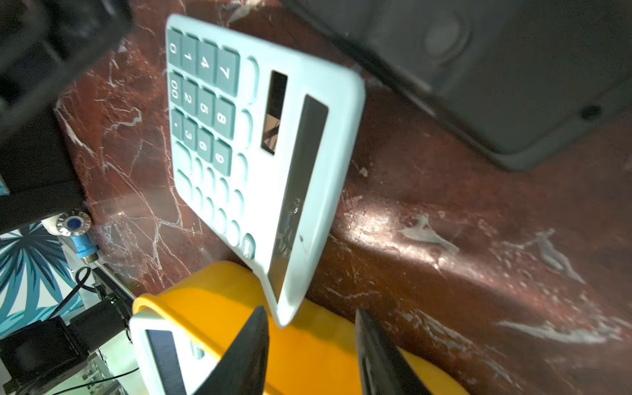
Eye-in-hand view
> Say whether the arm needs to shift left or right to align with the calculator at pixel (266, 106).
Looks like left.
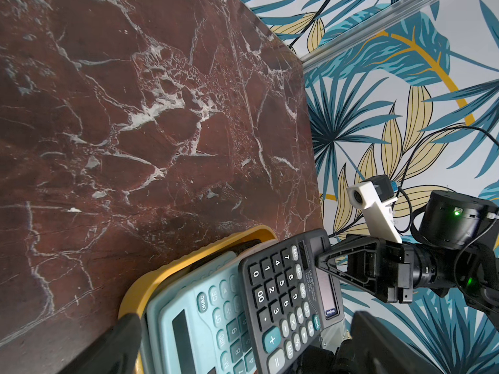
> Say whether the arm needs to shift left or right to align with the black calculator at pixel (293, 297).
Looks like right.
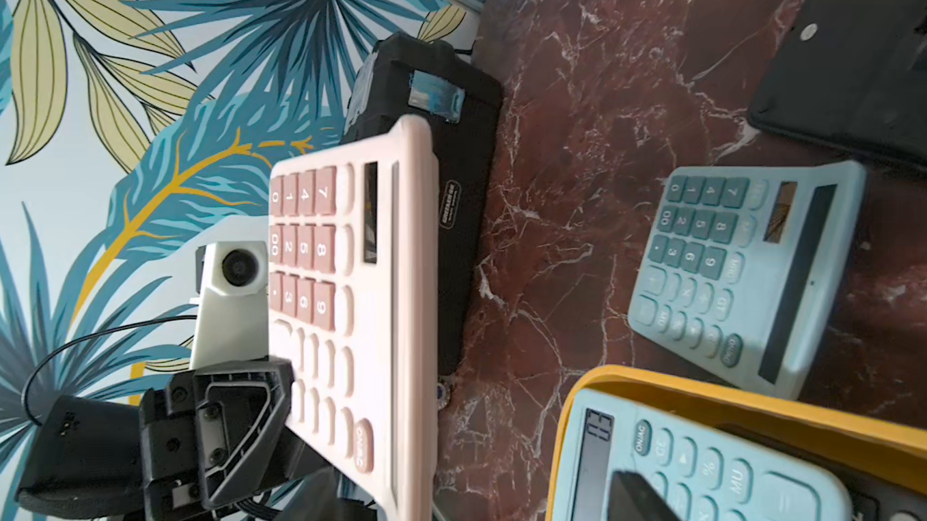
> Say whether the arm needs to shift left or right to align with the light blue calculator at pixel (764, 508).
Looks like right.
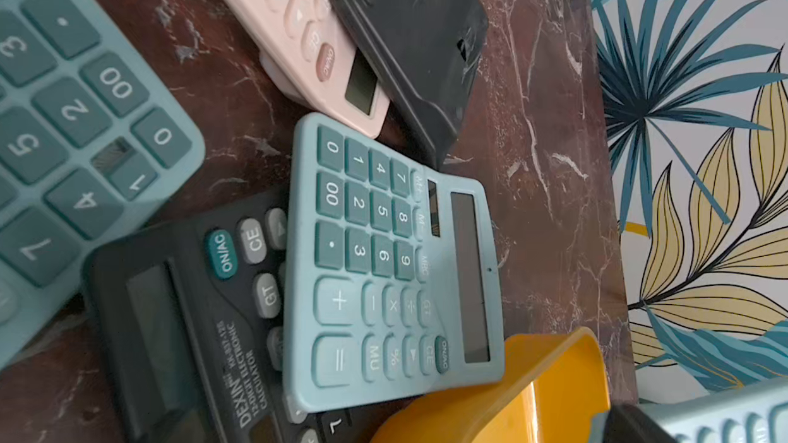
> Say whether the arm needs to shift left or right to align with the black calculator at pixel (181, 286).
Looks like left.
